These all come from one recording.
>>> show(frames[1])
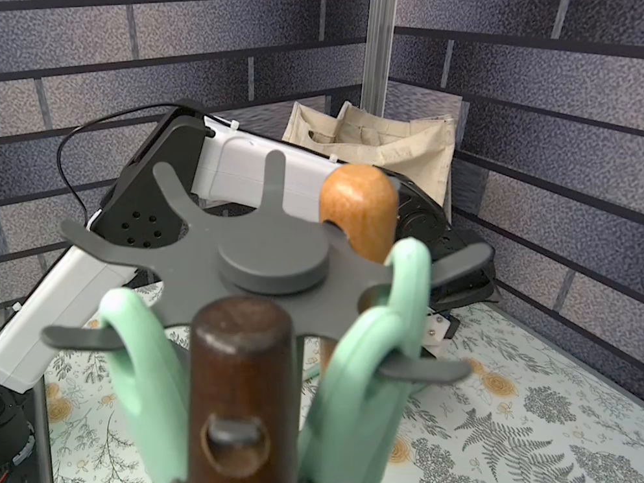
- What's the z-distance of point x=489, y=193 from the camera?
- 81.3cm
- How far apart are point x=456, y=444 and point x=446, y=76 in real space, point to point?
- 57.0cm
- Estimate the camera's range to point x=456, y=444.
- 55.8cm
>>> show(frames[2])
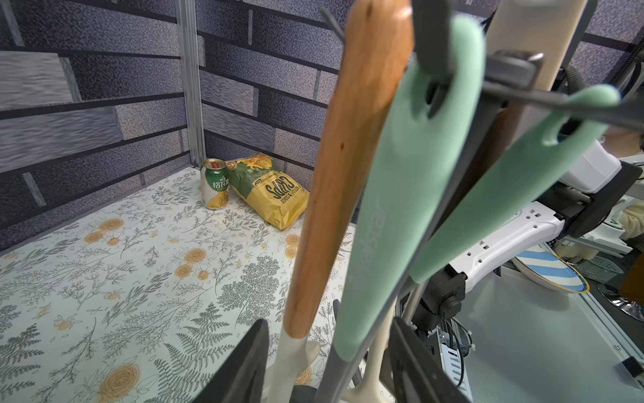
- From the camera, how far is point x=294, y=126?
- 68.9cm
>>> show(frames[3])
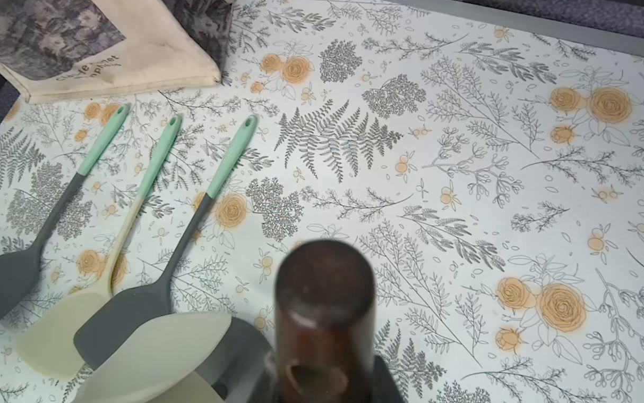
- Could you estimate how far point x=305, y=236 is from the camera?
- 41.6cm
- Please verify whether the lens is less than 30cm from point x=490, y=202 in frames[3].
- nope
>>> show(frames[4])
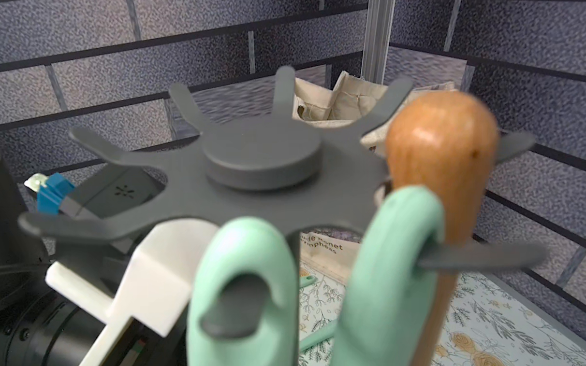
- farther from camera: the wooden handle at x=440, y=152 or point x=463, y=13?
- point x=463, y=13
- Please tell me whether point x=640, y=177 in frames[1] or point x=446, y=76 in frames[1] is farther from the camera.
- point x=446, y=76 in frames[1]
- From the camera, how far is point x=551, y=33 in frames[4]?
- 52.6cm
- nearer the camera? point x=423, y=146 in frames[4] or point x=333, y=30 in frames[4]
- point x=423, y=146 in frames[4]
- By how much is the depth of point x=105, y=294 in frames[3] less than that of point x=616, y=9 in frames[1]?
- 17.2cm
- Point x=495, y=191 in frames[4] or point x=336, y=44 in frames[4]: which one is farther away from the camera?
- point x=336, y=44 in frames[4]
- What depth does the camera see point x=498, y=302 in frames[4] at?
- 57.4cm
